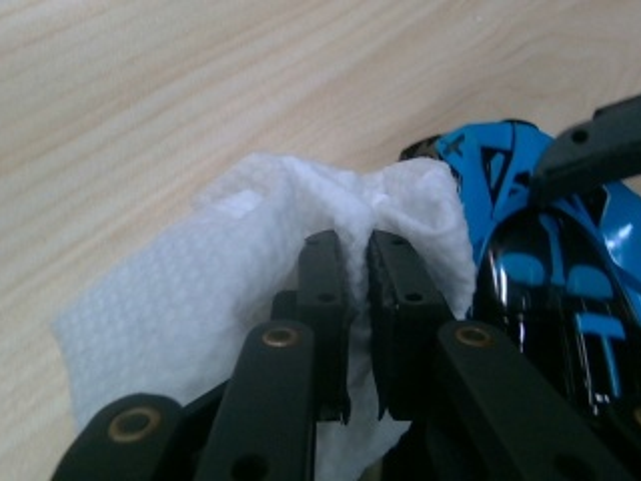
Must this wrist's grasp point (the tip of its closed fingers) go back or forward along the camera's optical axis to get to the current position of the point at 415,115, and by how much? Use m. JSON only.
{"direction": "forward", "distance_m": 0.025}

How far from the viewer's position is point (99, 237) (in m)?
0.104

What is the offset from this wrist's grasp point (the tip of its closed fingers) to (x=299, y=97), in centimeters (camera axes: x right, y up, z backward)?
(-1.3, 5.0, -1.6)

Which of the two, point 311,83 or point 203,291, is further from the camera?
point 311,83

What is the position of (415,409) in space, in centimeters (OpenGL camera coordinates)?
(1.6, -2.8, -7.2)

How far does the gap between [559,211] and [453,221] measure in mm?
43

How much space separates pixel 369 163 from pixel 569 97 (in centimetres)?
8.6

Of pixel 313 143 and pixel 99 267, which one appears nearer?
pixel 99 267

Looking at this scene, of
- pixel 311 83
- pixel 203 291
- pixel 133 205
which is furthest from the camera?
pixel 311 83

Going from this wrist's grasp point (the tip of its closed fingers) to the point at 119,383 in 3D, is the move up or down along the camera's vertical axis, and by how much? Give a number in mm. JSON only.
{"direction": "down", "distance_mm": 20}

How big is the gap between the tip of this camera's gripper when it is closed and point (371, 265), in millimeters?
26

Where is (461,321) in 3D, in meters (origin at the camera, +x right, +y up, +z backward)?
(0.022, -0.013, -0.068)

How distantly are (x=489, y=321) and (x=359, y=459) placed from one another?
0.040 m

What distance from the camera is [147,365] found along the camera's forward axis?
8.3 cm

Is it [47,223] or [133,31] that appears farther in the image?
[133,31]

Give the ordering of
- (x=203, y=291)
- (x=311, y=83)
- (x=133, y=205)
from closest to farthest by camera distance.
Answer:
(x=203, y=291)
(x=133, y=205)
(x=311, y=83)

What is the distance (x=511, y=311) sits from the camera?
0.094m

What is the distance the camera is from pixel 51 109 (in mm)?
110

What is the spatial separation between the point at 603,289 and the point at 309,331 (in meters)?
0.084

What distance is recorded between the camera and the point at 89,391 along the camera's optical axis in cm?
8.5

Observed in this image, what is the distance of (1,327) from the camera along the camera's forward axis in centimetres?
9.4

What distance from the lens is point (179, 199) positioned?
0.367ft

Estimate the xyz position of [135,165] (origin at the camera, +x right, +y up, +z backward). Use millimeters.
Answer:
(-48, 19, -111)

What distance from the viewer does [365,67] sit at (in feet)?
0.456

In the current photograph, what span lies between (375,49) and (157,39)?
68 mm

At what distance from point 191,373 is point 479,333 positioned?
2.07 inches

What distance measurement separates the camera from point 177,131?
0.117 meters
